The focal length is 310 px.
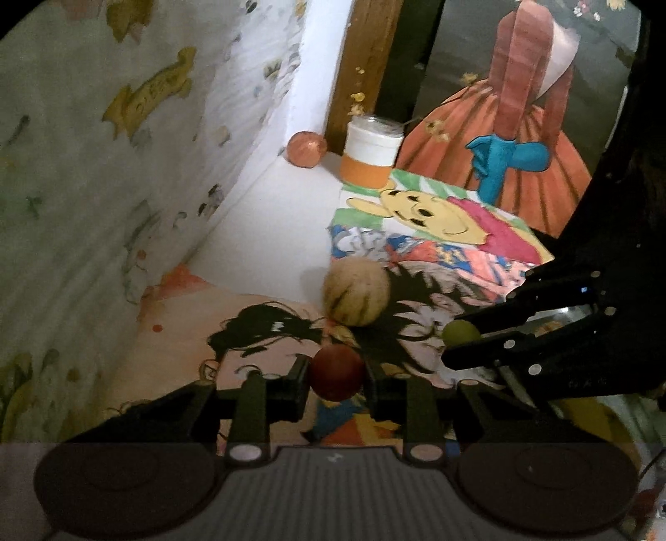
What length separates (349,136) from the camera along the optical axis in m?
0.419

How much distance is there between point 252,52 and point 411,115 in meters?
0.568

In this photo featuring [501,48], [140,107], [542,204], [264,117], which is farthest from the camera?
[542,204]

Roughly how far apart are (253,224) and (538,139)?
2.556 ft

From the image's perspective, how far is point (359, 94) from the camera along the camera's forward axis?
1.280 ft

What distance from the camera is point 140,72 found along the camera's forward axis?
8.5 cm

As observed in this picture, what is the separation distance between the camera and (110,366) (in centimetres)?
13.4

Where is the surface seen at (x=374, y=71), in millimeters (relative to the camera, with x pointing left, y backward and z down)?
(-64, -422, -367)

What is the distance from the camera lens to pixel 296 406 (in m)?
0.101

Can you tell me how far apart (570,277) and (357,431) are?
17.0 centimetres

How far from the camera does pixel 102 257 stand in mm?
107

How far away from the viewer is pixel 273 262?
285mm

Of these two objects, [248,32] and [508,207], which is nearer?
[248,32]

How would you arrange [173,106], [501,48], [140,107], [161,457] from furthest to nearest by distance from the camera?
[501,48] > [173,106] > [140,107] > [161,457]

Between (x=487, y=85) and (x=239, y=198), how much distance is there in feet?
2.172

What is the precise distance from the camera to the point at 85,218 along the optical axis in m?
0.089

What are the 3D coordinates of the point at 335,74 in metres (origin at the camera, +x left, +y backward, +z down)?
(0.001, -0.437, -0.369)

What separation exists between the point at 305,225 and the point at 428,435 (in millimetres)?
306

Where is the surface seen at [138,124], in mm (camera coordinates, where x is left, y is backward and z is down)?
(88, -102, -73)

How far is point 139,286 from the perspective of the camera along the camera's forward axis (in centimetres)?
15.1

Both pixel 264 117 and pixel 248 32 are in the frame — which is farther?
pixel 264 117

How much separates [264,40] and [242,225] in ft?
0.635

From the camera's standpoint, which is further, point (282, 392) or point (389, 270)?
point (389, 270)
